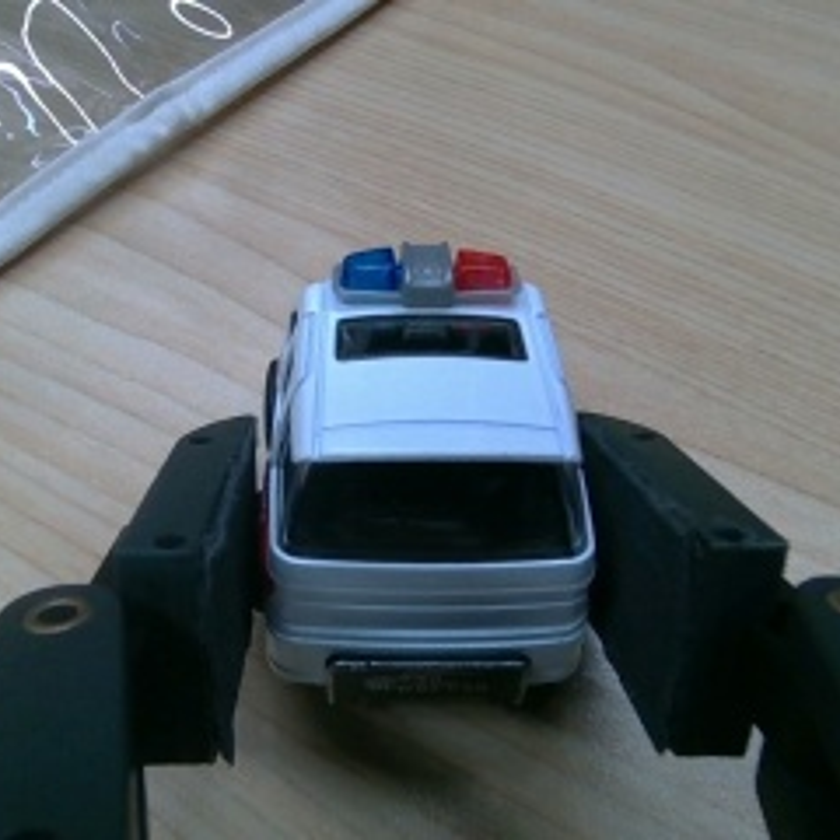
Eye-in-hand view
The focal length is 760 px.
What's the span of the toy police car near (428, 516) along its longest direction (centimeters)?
5.1 centimeters
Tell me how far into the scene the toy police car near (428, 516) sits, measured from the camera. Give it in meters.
0.079 meters
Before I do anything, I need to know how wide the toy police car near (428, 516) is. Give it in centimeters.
3.3 centimeters
